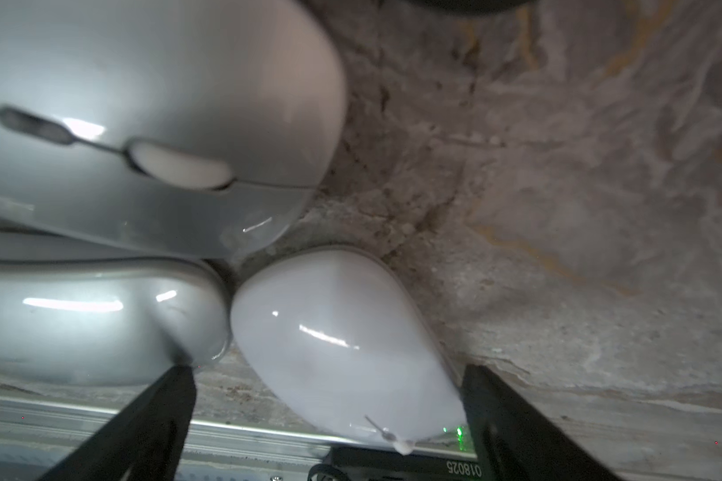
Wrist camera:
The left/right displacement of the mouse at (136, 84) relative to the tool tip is 2.8 cm left.
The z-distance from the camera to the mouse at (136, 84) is 4.2 cm.
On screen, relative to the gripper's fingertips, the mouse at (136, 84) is higher.
